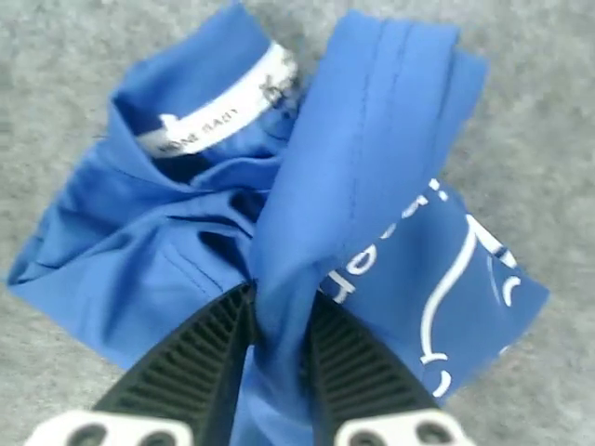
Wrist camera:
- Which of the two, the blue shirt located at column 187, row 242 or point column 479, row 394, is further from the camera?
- Point column 479, row 394, by depth.
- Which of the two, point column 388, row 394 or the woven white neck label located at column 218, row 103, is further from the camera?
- The woven white neck label located at column 218, row 103, by depth.
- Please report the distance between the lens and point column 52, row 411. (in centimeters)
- 18.3 centimeters or so.
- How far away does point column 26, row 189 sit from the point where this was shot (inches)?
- Estimated at 6.1 inches.
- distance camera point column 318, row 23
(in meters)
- 0.144 meters, roughly.
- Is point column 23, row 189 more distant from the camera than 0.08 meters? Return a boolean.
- true
